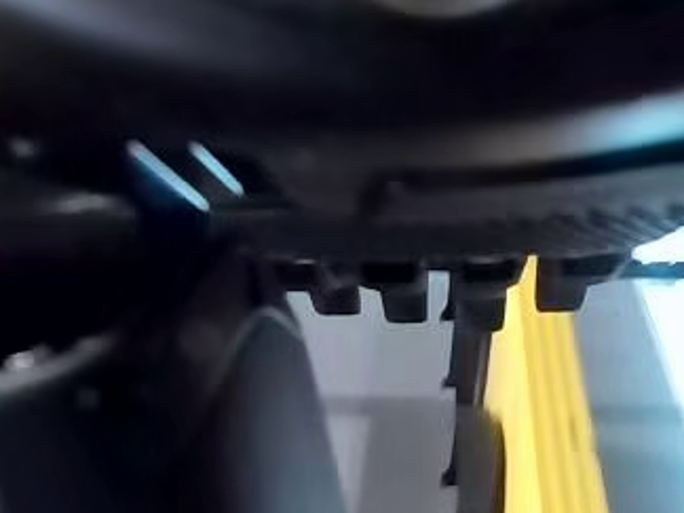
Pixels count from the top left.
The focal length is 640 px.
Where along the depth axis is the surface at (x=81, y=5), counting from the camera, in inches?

2.1 inches

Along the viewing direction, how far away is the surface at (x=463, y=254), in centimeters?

7.4 centimeters

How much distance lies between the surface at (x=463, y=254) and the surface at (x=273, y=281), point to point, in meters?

0.022 meters

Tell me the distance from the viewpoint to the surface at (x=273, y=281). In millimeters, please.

68 millimeters

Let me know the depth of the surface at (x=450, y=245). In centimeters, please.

7.1 centimeters

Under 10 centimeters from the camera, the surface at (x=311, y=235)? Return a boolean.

true

